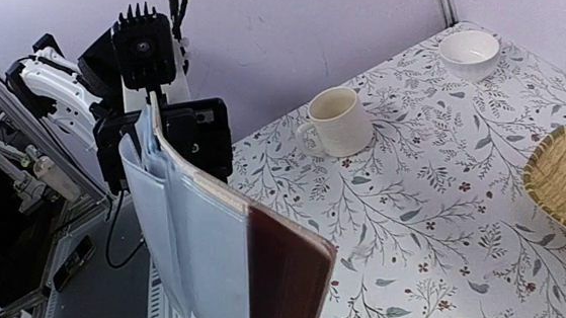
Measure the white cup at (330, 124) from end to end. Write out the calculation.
Actual size ≈ 11.9 cm
Edge pixels: (317, 95), (346, 156)
Apparent size = √((346 − 317)² + (156 − 95)²) = 68 px
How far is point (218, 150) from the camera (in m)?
0.269
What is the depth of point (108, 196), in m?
0.904
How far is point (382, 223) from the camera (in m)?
0.458
